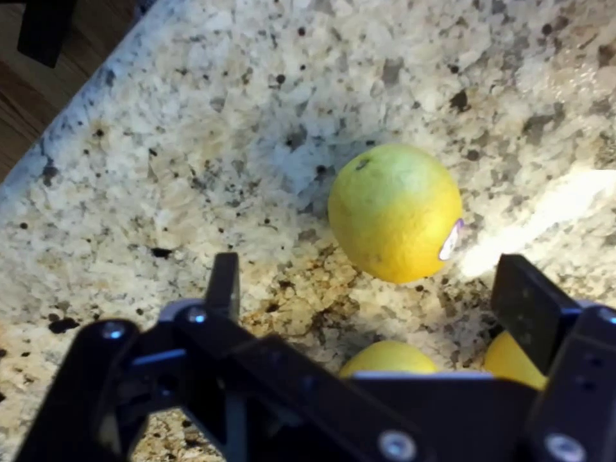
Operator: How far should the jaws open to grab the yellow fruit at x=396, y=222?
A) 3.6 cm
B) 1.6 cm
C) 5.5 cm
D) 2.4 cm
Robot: C
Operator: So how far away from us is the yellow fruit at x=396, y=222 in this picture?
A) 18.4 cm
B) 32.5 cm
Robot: A
